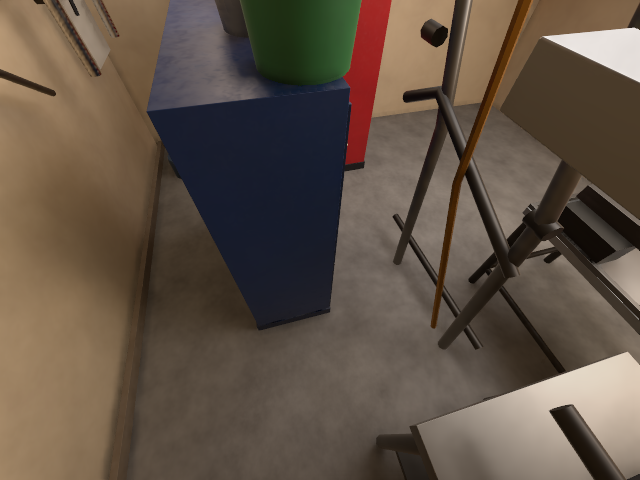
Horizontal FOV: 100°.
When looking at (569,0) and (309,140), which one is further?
(569,0)

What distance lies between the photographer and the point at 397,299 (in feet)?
6.885

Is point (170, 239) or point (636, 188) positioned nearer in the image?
point (636, 188)

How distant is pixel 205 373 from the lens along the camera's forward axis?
1.772 meters

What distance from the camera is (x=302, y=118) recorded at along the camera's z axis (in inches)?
30.01

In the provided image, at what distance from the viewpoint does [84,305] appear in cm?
153.0

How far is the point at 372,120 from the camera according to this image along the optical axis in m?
3.635

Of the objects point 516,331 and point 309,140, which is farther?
point 516,331

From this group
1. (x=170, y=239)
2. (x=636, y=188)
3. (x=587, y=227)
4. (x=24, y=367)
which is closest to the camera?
(x=636, y=188)

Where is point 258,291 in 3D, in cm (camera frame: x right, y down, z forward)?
(-34.4, 28.8, 149.6)

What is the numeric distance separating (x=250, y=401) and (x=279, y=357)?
304 mm

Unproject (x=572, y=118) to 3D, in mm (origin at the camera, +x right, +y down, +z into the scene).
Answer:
(157, -76, 167)

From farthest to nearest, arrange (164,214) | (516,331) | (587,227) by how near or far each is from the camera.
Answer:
(164,214)
(516,331)
(587,227)

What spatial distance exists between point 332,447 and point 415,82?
3916 mm

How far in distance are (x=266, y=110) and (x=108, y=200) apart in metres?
1.900

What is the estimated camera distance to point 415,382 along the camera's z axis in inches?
69.10

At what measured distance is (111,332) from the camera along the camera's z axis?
5.605 feet

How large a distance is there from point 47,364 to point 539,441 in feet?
6.435

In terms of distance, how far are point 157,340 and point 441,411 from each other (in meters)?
1.950

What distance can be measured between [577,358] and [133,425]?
2.926 m

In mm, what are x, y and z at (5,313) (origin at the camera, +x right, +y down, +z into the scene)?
(-1288, 301, 1096)

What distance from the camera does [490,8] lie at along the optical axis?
298.7 centimetres

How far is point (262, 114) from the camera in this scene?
28.47 inches
